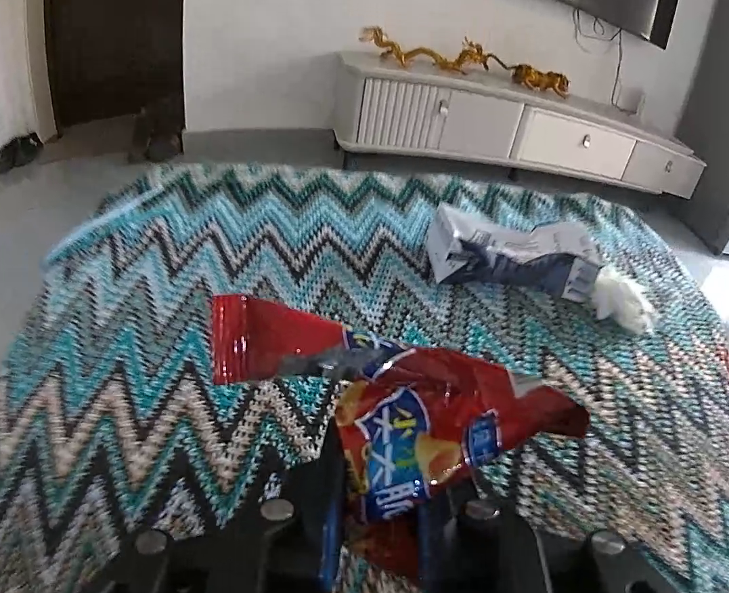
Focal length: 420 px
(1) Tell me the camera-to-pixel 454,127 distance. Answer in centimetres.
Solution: It's roughly 134.6 cm from the lens.
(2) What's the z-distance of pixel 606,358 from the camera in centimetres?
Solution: Approximately 25.0 cm.
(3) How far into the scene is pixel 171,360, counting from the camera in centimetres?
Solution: I'd estimate 20.9 cm.
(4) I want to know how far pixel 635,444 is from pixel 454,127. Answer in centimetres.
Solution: About 134.2 cm, straight-line.
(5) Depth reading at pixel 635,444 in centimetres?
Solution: Approximately 19.9 cm.
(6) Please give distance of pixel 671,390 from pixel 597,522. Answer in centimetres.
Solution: Around 13.6 cm, point to point.
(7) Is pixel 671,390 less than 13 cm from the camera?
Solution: no
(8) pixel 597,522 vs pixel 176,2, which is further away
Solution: Pixel 176,2, it's more distant.
